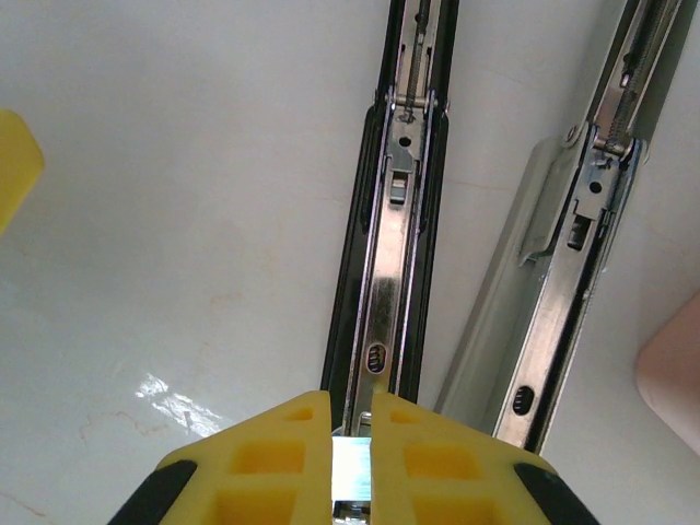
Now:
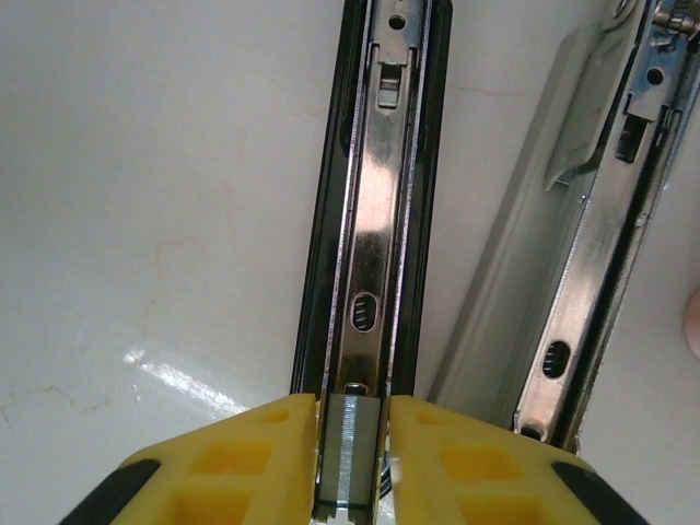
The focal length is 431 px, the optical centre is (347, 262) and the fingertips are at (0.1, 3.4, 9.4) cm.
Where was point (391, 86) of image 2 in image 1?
[400, 186]
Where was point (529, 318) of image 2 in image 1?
[503, 370]
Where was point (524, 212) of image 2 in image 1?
[503, 282]
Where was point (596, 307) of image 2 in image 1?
[553, 361]
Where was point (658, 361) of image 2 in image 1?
[615, 405]
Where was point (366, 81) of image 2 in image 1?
[382, 181]
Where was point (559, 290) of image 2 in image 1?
[523, 346]
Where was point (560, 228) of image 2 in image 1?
[528, 296]
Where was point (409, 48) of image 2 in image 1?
[414, 160]
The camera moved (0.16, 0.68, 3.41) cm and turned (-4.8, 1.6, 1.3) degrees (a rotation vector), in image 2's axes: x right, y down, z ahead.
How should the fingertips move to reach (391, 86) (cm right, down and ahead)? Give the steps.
Same point in image 1: (400, 186)
Lens distortion: small
Without the rotation = (400, 186) rotated by (4.8, -1.6, -1.3) degrees = (387, 147)
Shift in y = 147 − 86 = 61 px
Pixels from centre = 147 − 262 = -115 px
Depth = (focal length × move down − pixels from centre × move ahead) ÷ shift = (431 × 0.68 − (-115) × 3.41) ÷ 61 = (293.08 − (-392.15)) ÷ 61 = 685.23 ÷ 61 = 11.2 cm
Right of the camera = (x − centre x) × depth ÷ focal length = (391 − 347) × 11.2 ÷ 431 = 1.1 cm
Down from the camera = (y − centre y) × depth ÷ focal length = (86 − 262) × 11.2 ÷ 431 = -4.6 cm
From the fingertips = (right, down, depth) − fingertips = (1.1, -4.6, 11.2) − (0.1, 3.4, 9.4) = (1.0, -8.0, 1.8) cm
Between the fingers? no
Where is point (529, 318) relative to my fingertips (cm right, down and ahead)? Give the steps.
Same point in image 1: (503, 370)
Lens distortion: small
Without the rotation = (503, 370) rotated by (4.8, -1.6, -1.3) degrees = (489, 328)
Shift in x = 489 − 529 = -40 px
Pixels from centre = 489 − 347 = 142 px
Depth = (focal length × move right − pixels from centre × move ahead) ÷ shift = (431 × 0.16 − 142 × 3.41) ÷ (-40) = (68.96 − 484.22) ÷ (-40) = -415.26 ÷ (-40) = 10.4 cm
Right of the camera = (x − centre x) × depth ÷ focal length = (529 − 347) × 10.4 ÷ 431 = 4.4 cm
Down from the camera = (y − centre y) × depth ÷ focal length = (318 − 262) × 10.4 ÷ 431 = 1.4 cm
From the fingertips = (right, down, depth) − fingertips = (4.4, 1.4, 10.4) − (0.1, 3.4, 9.4) = (4.3, -2.0, 1.0) cm
Between the fingers? no
